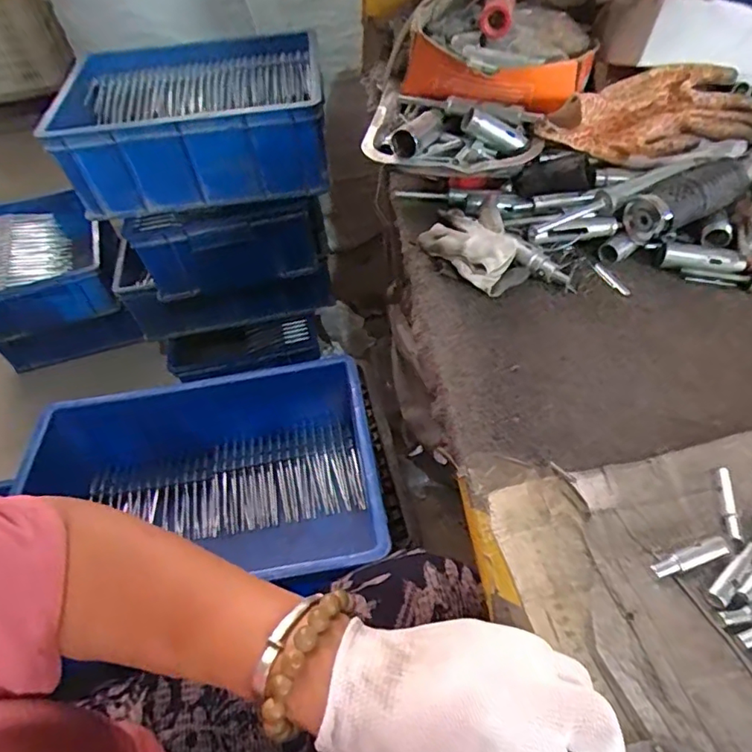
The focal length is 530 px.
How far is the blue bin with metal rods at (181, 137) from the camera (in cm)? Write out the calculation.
Edge pixels: (35, 137), (324, 105)
True size ~ 47.8 cm
Apparent size = sqrt((324 - 35)**2 + (137 - 105)**2) = 291 px
Depth = focal length * true size / apparent size = 530 * 47.8 / 291 = 87.1 cm
